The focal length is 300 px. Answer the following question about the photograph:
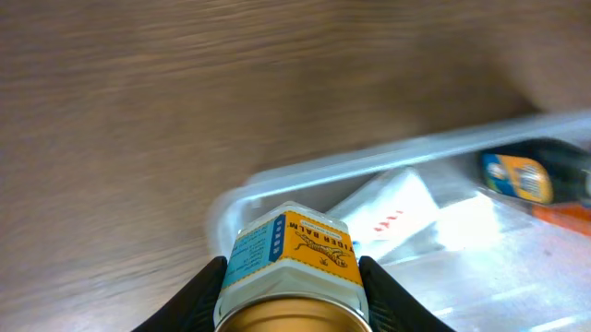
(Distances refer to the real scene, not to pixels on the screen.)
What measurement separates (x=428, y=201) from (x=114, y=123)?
25.7 centimetres

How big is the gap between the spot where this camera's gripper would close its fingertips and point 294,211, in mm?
19

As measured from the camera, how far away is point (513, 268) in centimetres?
30.1

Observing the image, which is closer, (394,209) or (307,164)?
(394,209)

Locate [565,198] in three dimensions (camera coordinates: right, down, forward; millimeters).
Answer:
(182, 22, 201)

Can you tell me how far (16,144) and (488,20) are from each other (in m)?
0.400

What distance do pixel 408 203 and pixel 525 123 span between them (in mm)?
150

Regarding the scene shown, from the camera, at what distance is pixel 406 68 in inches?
10.13

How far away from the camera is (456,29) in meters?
0.258

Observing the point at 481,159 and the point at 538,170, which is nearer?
the point at 538,170

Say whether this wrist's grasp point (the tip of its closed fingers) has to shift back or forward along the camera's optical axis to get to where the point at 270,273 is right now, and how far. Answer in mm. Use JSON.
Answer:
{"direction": "back", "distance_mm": 22}

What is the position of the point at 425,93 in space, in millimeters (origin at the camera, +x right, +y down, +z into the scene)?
(113, -65, 263)

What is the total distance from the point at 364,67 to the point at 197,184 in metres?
0.171

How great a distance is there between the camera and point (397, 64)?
25.6 cm

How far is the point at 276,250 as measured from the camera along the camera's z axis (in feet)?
0.261

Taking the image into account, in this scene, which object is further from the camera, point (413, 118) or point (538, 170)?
point (413, 118)

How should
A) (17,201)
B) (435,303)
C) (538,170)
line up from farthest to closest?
1. (435,303)
2. (17,201)
3. (538,170)

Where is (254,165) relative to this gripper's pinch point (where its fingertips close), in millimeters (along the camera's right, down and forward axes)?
(-34, -35, 157)

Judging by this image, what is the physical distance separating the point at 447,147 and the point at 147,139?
0.849 feet

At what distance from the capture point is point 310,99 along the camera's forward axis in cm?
25.0

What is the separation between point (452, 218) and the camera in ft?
0.930

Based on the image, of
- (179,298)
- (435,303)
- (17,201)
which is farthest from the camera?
(435,303)

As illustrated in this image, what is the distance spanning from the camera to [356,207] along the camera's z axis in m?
0.236

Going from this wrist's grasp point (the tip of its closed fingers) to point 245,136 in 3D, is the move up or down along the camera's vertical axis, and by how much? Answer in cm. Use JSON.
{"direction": "up", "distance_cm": 5.9}

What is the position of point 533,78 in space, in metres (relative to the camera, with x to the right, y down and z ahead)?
(0.219, -0.081, 0.274)

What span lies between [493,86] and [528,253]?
0.173 metres

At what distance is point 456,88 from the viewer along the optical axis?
0.872 feet
